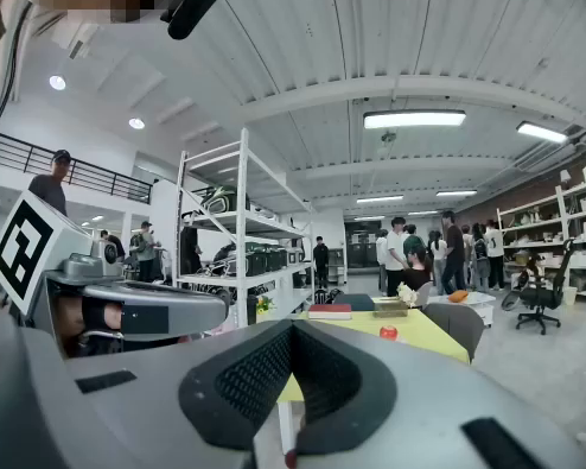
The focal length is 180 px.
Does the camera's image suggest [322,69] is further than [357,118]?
No

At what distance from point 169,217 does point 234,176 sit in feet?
18.638

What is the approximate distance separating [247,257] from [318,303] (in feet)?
8.790

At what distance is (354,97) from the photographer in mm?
1511

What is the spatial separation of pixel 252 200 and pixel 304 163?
67.56 inches

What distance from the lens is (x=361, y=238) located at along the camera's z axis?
258.03 inches

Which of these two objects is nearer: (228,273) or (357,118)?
(228,273)

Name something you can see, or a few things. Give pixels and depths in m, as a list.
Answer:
- apple [389,334]: 0.661 m

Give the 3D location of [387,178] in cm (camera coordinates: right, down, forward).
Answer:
(232.2, -137.1, 400.9)

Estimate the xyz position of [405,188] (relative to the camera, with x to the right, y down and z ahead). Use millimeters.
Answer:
(3206, -1320, 4557)

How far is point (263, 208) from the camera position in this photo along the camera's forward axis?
8.732 feet

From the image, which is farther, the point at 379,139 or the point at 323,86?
the point at 379,139

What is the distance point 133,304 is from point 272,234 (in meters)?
2.160

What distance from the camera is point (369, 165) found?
321.9 cm

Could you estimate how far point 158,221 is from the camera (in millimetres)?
5724

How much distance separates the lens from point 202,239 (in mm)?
5147

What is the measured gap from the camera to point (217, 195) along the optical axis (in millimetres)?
1213

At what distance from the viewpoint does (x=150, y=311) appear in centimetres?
9.3
